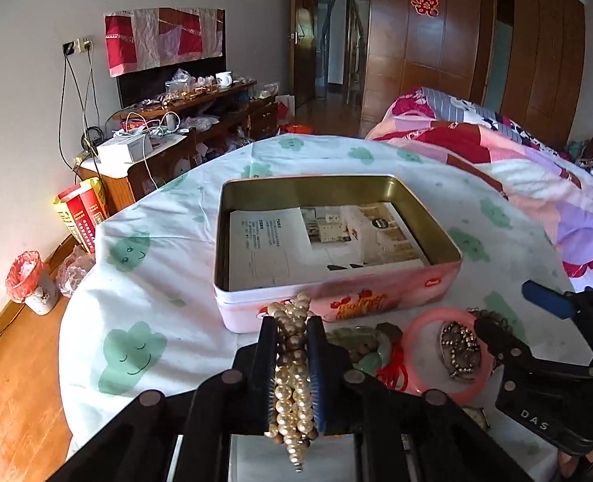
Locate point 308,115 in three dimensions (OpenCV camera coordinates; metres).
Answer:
(0.148, -1.508, 2.980)

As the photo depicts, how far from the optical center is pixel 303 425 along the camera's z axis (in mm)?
92

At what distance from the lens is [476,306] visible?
8.25 inches

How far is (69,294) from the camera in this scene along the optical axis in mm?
834

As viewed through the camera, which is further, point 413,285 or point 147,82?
point 147,82

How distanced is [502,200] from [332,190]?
30.9 centimetres

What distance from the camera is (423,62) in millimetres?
2172

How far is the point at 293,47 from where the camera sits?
8.290 ft

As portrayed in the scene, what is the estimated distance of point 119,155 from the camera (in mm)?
859

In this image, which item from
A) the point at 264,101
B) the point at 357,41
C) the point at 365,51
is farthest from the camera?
the point at 357,41

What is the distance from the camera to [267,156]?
0.406m

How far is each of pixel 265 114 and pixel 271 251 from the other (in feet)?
6.066

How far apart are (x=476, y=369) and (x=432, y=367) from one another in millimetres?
39

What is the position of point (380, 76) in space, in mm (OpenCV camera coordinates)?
(946, -1850, 2511)

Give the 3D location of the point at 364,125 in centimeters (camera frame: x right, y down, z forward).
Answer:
(78.8, -133.4, 284.1)

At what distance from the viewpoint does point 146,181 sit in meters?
1.003

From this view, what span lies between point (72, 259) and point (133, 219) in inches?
40.96

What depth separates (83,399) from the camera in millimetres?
122

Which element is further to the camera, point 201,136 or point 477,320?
point 201,136

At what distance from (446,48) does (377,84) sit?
94.7 centimetres

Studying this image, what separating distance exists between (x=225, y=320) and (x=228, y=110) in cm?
168.5

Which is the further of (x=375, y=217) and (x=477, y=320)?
(x=375, y=217)

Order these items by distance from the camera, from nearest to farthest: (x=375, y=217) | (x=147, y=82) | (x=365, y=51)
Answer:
(x=375, y=217) → (x=147, y=82) → (x=365, y=51)
